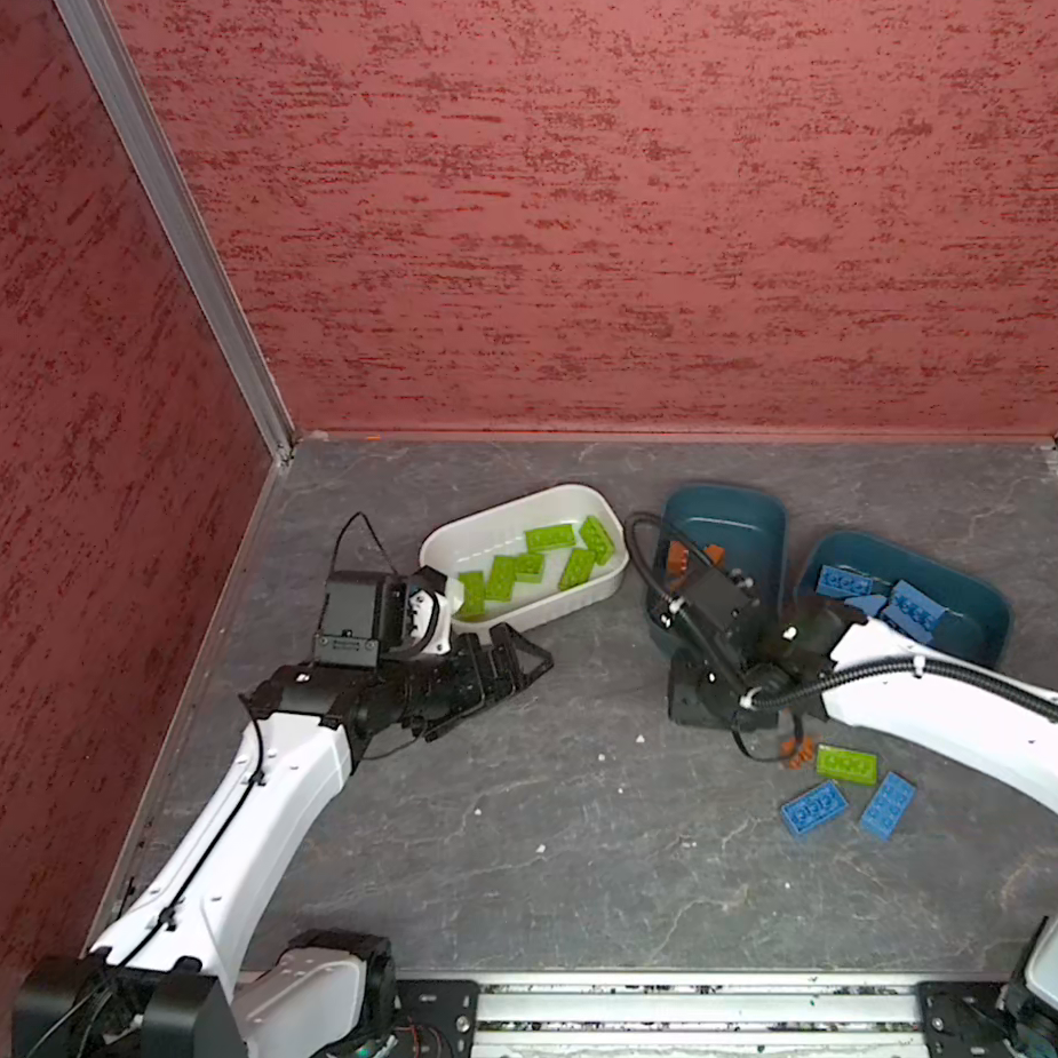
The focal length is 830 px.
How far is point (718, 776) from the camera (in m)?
0.91
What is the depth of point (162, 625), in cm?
98.5
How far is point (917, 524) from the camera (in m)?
1.15
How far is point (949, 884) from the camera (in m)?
0.84
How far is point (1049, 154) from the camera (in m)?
0.95
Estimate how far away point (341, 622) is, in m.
0.65
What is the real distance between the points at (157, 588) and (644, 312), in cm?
68.4
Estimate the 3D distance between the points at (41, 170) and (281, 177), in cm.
24.7
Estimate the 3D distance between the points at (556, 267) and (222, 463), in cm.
52.6
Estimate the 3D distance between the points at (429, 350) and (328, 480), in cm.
24.0
